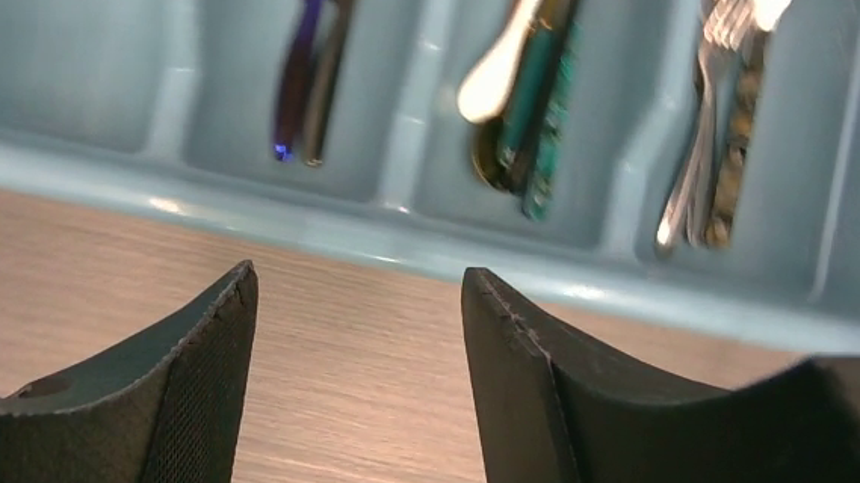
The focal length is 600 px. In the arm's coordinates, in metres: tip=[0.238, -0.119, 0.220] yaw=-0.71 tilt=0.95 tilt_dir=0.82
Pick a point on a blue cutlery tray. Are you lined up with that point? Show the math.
Blue cutlery tray: at (95, 2)
Where the gripper would land if lowered straight down: (351, 269)
Error right in the image ≈ -0.146 m
Error up in the image ≈ 0.151 m
Image right, in the arm's axes = (cos(yaw), sin(yaw)) = (cos(-0.71), sin(-0.71)) = (0.758, -0.652)
Image up, in the arm's axes = (-sin(yaw), cos(yaw)) = (0.652, 0.758)
Move = error right * image right + error up * image up = -0.146 * (0.758, -0.652) + 0.151 * (0.652, 0.758) = (-0.012, 0.210) m
New position = tip + move = (0.238, -0.119) + (-0.012, 0.210) = (0.226, 0.091) m
Distance to move = sqrt((-0.012)^2 + 0.210^2) = 0.210 m
Lined up (within 0.02 m)? 0.210 >= 0.02, so no
